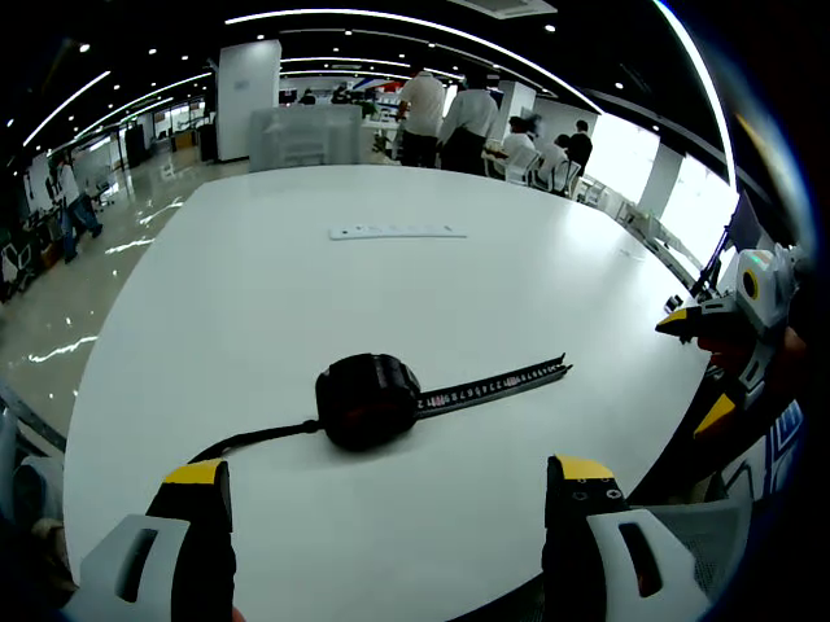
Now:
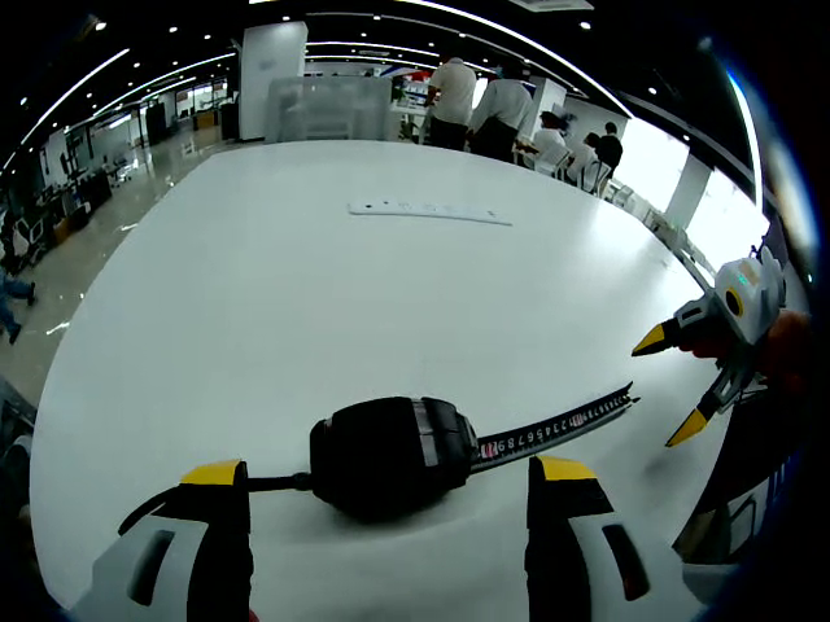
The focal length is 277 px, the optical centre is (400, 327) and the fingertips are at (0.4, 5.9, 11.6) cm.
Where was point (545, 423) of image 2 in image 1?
[481, 382]
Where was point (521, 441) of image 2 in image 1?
[463, 395]
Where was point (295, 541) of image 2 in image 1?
[306, 469]
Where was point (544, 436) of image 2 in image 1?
[481, 392]
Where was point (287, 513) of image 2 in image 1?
[300, 451]
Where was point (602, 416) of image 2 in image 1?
[535, 379]
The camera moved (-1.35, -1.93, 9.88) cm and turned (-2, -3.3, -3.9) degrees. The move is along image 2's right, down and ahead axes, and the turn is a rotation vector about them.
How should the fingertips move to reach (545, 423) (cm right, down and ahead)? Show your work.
Same point in image 1: (481, 382)
Lens distortion: too large to triangulate
Depth: about 19.5 cm
Right of the camera: about 11.9 cm
Down from the camera: about 7.9 cm
Offset = (right, down, depth) - fingertips = (11.9, 7.9, 19.5) - (0.4, 5.9, 11.6) = (11.5, 2.0, 7.9) cm
Between the fingers? no
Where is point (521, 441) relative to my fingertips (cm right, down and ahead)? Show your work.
Same point in image 1: (463, 395)
Lens distortion: too large to triangulate
Depth: about 18.5 cm
Right of the camera: about 9.4 cm
Down from the camera: about 8.8 cm
Offset = (right, down, depth) - fingertips = (9.4, 8.8, 18.5) - (0.4, 5.9, 11.6) = (9.0, 2.9, 6.9) cm
Between the fingers? no
